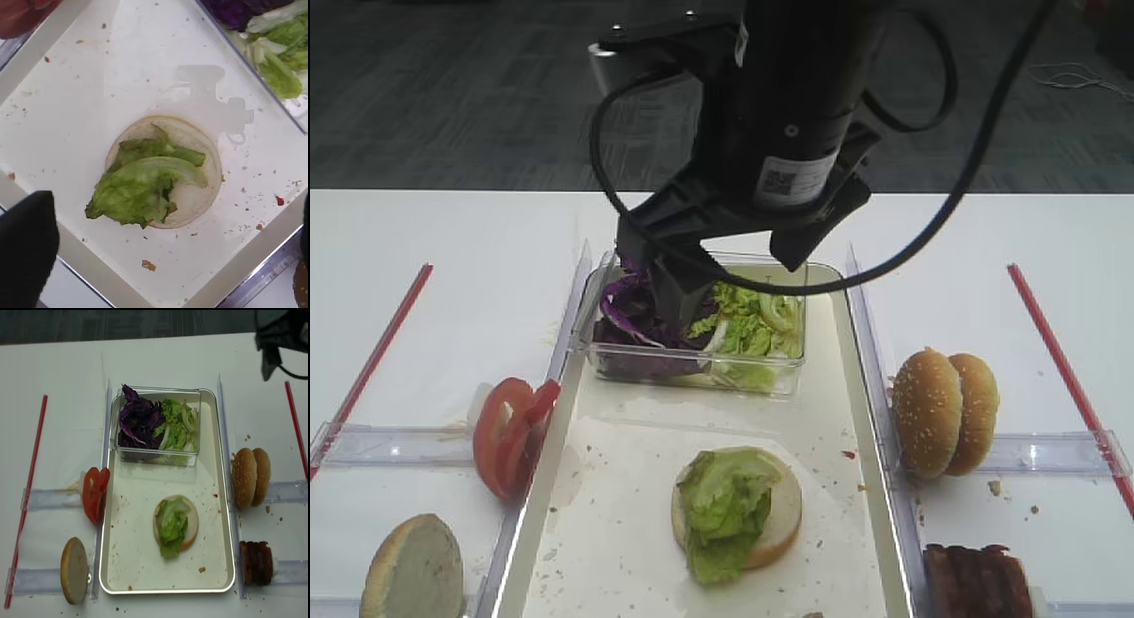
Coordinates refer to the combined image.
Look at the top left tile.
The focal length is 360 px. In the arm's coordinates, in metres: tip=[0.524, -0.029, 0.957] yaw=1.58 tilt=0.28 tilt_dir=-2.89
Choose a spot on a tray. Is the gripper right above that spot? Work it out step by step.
Tray: at (39, 109)
Spot straight below the gripper: (192, 138)
Error right in the image ≈ -0.129 m
Error up in the image ≈ 0.020 m
Image right, in the arm's axes = (cos(yaw), sin(yaw)) = (cos(1.58), sin(1.58)) = (-0.009, 1.000)
Image up, in the arm's axes = (-sin(yaw), cos(yaw)) = (-1.000, -0.009)
Move = error right × image right + error up × image up = -0.129 × (-0.009, 1.000) + 0.020 × (-1.000, -0.009) = (-0.019, -0.129) m
Goal = tip + move = (0.524, -0.029) + (-0.019, -0.129) = (0.505, -0.158) m
Distance to move = √((-0.019)² + (-0.129)²) = 0.130 m
Lined up (within 0.02 m)? 0.130 ≥ 0.02, so no
